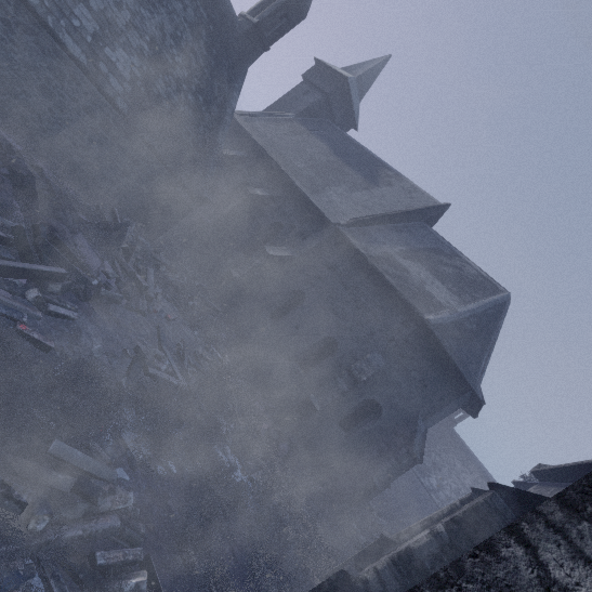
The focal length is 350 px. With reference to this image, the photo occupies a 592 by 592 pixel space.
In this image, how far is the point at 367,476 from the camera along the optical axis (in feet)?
43.0

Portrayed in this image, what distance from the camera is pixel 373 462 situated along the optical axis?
1335cm

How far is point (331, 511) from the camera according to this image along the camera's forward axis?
12.2 metres

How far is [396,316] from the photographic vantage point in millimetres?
14047

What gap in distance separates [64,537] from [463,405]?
16.4m

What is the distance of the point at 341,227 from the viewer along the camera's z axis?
16.5 m

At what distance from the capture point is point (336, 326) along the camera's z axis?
14.7 m

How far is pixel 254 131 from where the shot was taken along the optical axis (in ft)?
73.5

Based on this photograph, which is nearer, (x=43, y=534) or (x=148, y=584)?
(x=43, y=534)

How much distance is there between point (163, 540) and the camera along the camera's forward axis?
208 inches

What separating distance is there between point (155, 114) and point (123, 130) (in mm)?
1187

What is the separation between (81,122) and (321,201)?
1064 centimetres

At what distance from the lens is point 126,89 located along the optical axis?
11047 millimetres

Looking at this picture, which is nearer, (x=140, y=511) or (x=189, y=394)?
(x=140, y=511)

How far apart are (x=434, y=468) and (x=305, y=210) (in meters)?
31.2

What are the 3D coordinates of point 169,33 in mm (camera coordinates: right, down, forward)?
(-4616, -9525, 12634)

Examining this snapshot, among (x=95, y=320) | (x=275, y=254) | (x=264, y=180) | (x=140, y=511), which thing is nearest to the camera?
(x=140, y=511)

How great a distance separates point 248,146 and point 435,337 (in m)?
16.2

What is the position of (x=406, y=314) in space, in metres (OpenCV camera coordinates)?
(4.34, 0.75, 13.95)

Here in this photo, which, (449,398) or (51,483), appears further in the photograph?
(449,398)

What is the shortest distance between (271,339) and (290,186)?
8.60 meters

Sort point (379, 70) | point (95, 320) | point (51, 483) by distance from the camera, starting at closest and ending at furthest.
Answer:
point (51, 483) < point (95, 320) < point (379, 70)

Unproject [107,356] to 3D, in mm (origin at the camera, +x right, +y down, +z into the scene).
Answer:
(-3963, 1281, 7034)
